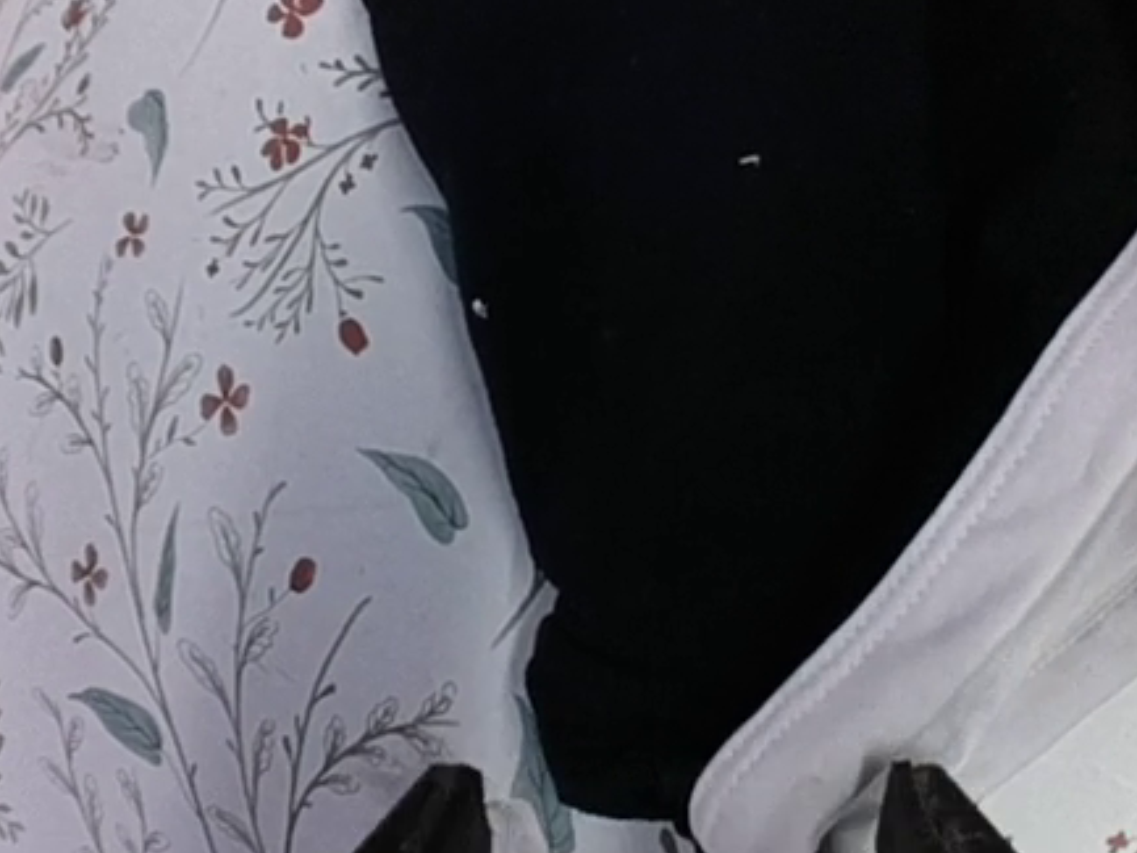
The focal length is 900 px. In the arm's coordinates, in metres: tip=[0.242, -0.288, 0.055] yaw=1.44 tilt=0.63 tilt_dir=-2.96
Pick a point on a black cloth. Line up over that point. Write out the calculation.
Black cloth: pixel (804, 51)
Spot straight below the gripper: (719, 758)
Gap right in the picture ≈ 0.013 m
Gap up in the picture ≈ 0.104 m
Picture right, in the arm's axes = (cos(yaw), sin(yaw)) = (cos(1.44), sin(1.44)) = (0.130, 0.991)
Picture up, in the arm's axes = (-sin(yaw), cos(yaw)) = (-0.991, 0.130)
Move = gap right × picture right + gap up × picture up = 0.013 × (0.130, 0.991) + 0.104 × (-0.991, 0.130) = (-0.101, 0.026) m
New position = tip + move = (0.242, -0.288) + (-0.101, 0.026) = (0.141, -0.262) m
Distance to move = √((-0.101)² + 0.026²) = 0.104 m
Lined up before the move (within 0.02 m)? 0.104 ≥ 0.02, so no
